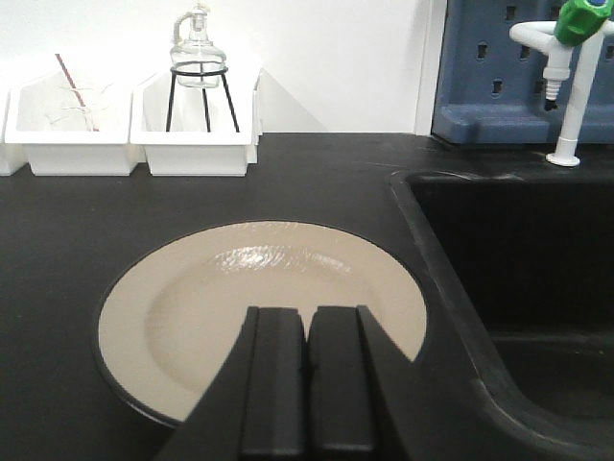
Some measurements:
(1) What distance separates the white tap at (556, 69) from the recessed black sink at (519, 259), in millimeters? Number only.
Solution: 300
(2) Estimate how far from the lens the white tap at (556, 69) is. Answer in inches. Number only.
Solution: 19.5
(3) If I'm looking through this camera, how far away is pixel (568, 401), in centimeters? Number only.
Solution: 63.1
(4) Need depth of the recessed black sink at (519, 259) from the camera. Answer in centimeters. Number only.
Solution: 69.5
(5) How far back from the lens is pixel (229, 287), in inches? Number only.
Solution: 14.7
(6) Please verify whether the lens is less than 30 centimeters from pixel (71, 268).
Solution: no
